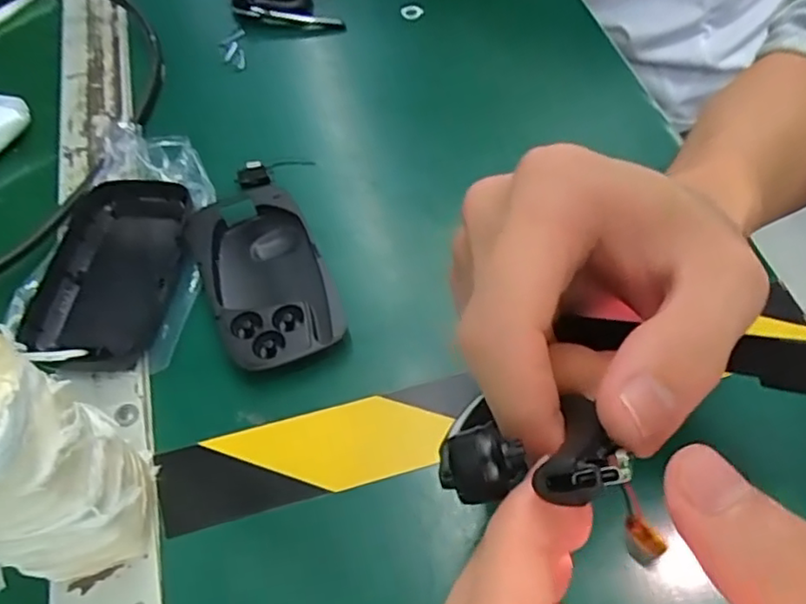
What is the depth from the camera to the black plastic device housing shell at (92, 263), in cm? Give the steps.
Edges: (159, 180), (84, 368)
Real size across the view: about 9.9 cm
Apparent size = sqrt((159 - 84)^2 + (368 - 180)^2) = 202 px
Focal length: about 630 px
Distance = focal length * real size / apparent size = 630 * 9.9 / 202 = 30.9 cm
